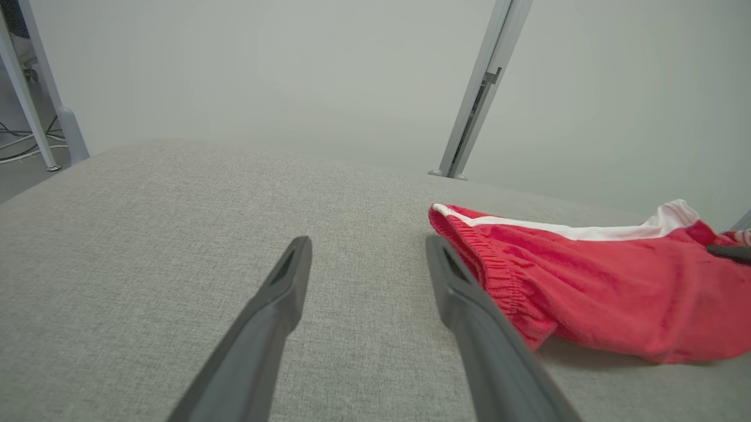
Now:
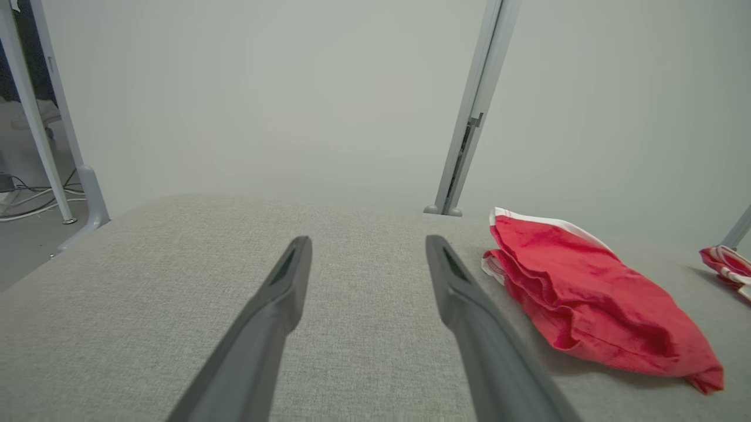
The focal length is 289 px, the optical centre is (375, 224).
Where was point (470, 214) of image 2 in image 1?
[476, 179]
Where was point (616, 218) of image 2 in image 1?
[628, 196]
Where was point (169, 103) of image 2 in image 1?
[152, 39]
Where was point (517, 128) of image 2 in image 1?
[536, 88]
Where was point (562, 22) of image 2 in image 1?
out of view
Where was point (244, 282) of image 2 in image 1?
[216, 236]
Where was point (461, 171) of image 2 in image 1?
[470, 134]
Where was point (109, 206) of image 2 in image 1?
[90, 149]
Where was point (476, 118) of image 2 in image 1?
[493, 74]
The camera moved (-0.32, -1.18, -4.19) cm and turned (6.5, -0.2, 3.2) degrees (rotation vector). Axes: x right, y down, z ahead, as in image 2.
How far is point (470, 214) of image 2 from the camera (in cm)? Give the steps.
Same point in image 1: (476, 179)
Lens distortion: small
Corrected for the turn = (476, 179) rotated by (-6.5, 0.2, -3.2) degrees = (474, 207)
Parallax in y = 207 − 214 = -7 px, too small to triangulate
Depth ≈ 85.9 cm
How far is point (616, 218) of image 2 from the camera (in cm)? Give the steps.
Same point in image 1: (628, 196)
Lens distortion: too large to triangulate
Depth ≈ 87.3 cm
